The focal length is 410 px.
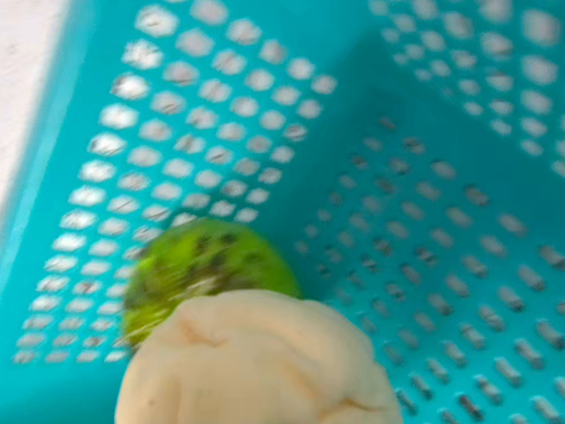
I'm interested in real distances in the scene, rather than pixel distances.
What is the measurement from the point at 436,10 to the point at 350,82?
0.055m

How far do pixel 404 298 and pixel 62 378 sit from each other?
0.555 ft

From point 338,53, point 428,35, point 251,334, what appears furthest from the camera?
point 338,53

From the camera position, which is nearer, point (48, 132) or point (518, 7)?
point (518, 7)

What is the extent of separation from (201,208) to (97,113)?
0.057m

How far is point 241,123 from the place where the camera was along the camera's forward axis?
0.539 feet

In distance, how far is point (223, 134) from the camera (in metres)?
0.164

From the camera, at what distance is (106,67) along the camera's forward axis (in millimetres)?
133

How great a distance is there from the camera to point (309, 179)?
0.193m

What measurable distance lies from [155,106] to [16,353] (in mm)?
125

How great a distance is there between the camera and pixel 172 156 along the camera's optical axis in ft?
0.525

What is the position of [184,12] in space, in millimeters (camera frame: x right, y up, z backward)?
(-31, 58, -133)

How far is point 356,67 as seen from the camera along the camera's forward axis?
169 mm

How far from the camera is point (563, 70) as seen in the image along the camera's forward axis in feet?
0.322

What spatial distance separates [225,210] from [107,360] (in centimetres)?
10.0

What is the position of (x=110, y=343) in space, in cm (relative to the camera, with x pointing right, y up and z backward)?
(-8.7, -6.3, -20.3)

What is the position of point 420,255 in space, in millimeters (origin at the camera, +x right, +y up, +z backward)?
(53, -16, -158)

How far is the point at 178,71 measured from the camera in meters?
0.143

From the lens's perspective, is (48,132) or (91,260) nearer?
(48,132)

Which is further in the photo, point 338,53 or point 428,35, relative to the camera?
point 338,53

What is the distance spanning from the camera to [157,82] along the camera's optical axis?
0.142 m

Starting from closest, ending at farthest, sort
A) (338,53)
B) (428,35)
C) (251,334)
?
1. (251,334)
2. (428,35)
3. (338,53)

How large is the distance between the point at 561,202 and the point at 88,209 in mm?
165
